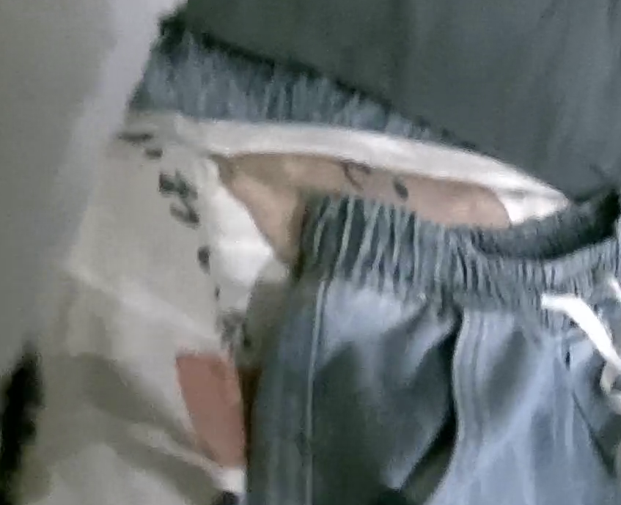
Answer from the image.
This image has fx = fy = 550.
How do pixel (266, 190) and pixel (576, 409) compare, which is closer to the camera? pixel (266, 190)
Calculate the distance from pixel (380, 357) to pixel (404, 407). 1.9 centimetres
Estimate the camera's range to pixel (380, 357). 18.4 centimetres
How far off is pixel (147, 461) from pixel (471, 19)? 21.4 centimetres
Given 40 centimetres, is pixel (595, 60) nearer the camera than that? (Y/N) Y
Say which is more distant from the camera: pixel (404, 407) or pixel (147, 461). pixel (404, 407)
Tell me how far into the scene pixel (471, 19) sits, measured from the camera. 21.9 centimetres
